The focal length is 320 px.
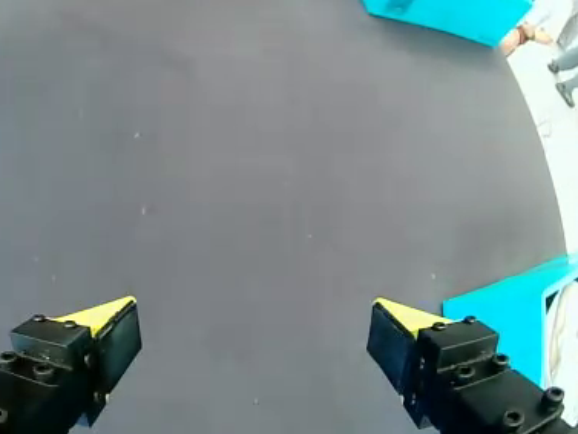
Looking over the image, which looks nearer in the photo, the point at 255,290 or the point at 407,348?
the point at 407,348

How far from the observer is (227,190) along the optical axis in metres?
0.302

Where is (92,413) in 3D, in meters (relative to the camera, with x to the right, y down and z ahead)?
(-0.052, 0.057, 0.066)

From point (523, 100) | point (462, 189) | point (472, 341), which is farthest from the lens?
point (523, 100)

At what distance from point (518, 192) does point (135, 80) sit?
21.46 inches

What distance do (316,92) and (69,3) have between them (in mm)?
380

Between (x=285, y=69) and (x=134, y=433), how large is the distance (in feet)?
1.384

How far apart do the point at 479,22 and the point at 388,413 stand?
1.949ft

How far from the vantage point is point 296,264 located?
0.990ft

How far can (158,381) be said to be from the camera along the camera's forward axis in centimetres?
24.8

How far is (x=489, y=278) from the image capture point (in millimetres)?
354

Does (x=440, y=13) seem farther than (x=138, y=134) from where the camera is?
Yes

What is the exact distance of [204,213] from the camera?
29.2 centimetres

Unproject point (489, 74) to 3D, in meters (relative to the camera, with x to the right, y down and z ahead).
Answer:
(0.366, -0.239, 0.453)

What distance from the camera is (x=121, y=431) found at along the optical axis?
226 mm

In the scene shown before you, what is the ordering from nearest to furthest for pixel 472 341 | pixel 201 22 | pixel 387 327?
pixel 472 341 → pixel 387 327 → pixel 201 22

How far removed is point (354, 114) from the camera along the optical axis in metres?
0.356

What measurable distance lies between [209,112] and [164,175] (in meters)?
0.082

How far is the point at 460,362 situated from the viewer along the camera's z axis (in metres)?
0.071

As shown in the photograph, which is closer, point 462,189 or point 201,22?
point 201,22

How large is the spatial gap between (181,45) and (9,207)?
271 millimetres

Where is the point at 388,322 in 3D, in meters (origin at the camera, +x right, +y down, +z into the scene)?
(0.033, 0.035, 0.099)

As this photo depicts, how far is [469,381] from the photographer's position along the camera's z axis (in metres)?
0.063
